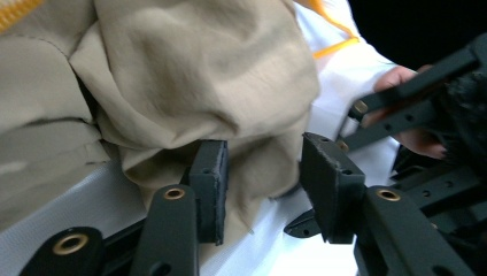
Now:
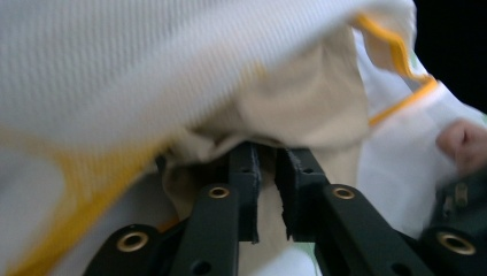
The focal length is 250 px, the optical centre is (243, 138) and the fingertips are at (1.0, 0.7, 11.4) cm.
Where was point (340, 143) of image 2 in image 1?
[296, 116]
